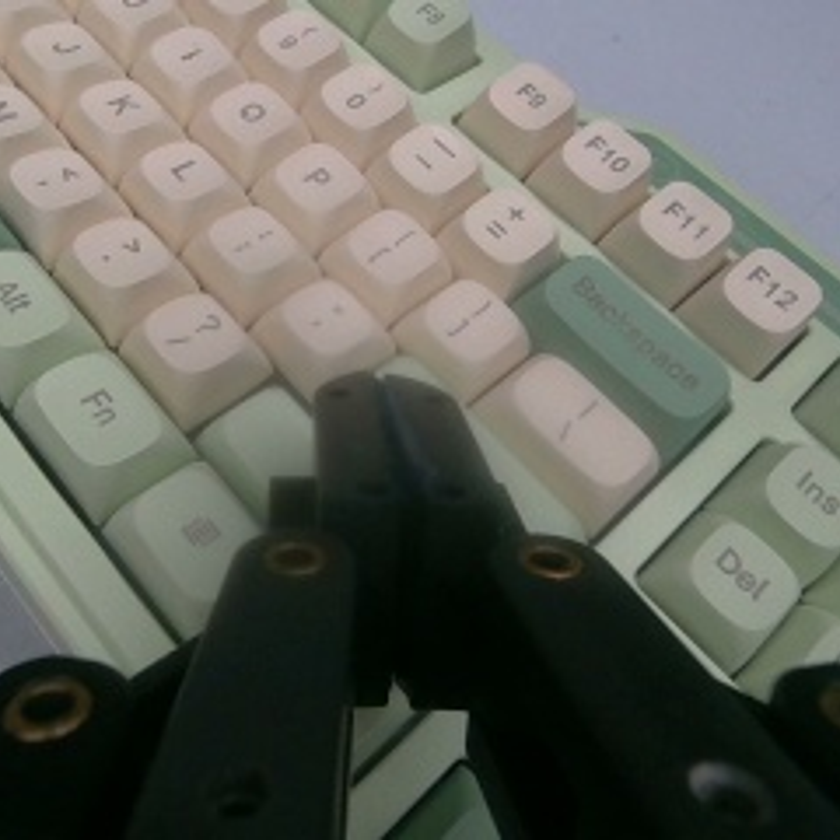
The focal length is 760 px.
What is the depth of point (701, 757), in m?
0.050
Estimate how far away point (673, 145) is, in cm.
15.9
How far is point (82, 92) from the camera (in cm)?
13.9
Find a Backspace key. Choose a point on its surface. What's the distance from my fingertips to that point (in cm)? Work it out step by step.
Where the fingertips would meet: at (373, 464), depth ≈ 11.2 cm
Backspace key: at (635, 355), depth ≈ 12.3 cm
Forward = object depth - fingertip depth = 12.3 - 11.2 = 1.1 cm
Right of the fingertips ≈ 4.3 cm
Down from the fingertips ≈ -1.7 cm
Total distance = √(forward² + right² + down²) = √(1.1² + 4.3² + (-1.7)²) = 4.8 cm
